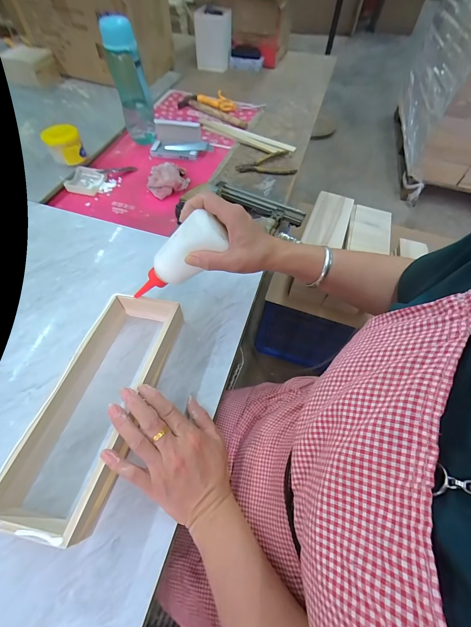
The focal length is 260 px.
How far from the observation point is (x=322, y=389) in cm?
22.2

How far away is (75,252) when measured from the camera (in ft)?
1.652

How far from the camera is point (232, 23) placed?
943mm

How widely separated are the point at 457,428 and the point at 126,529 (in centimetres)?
33.5

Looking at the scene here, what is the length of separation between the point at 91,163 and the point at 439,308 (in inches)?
32.28

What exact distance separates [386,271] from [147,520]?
413 mm

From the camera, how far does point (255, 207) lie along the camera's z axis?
1.874ft

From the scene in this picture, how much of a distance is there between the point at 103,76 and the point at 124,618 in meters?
1.308

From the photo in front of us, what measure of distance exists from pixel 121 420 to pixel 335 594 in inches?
9.32

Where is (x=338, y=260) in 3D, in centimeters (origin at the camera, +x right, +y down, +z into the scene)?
(13.9, -7.1, 35.5)

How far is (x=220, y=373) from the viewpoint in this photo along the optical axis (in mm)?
393

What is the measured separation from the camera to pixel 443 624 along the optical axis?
99mm

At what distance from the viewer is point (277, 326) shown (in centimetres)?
95.7

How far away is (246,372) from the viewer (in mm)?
1078

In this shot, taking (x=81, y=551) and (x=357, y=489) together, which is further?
(x=81, y=551)

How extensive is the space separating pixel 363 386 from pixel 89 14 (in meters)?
1.159

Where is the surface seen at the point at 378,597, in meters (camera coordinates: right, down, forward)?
(0.065, 0.129, 0.119)

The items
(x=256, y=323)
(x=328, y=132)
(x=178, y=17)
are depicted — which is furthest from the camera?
(x=328, y=132)

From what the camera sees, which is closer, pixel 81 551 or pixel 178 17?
pixel 81 551

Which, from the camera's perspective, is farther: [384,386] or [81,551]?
[81,551]

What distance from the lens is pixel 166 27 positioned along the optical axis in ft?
2.895

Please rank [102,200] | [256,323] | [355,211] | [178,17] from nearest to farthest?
1. [102,200]
2. [355,211]
3. [256,323]
4. [178,17]

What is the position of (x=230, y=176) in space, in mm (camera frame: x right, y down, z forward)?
(-12, -351, 674)
